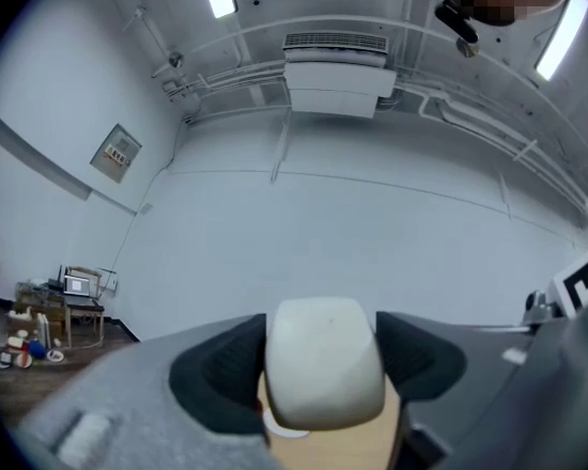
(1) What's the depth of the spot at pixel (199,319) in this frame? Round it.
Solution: The spot at pixel (199,319) sits about 4 feet away.
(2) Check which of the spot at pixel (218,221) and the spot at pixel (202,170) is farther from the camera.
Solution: The spot at pixel (202,170) lies farther out.
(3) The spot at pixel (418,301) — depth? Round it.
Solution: It's 3 feet away.
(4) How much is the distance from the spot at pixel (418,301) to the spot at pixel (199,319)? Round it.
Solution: Somewhere around 5 feet.
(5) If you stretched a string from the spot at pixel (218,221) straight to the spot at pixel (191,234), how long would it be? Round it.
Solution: Roughly 1 foot in a straight line.
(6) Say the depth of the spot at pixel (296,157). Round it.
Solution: Close to 5 feet.
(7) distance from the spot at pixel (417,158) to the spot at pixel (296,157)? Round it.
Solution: The distance is about 4 feet.
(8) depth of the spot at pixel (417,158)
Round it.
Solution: It's roughly 4 feet from the lens.
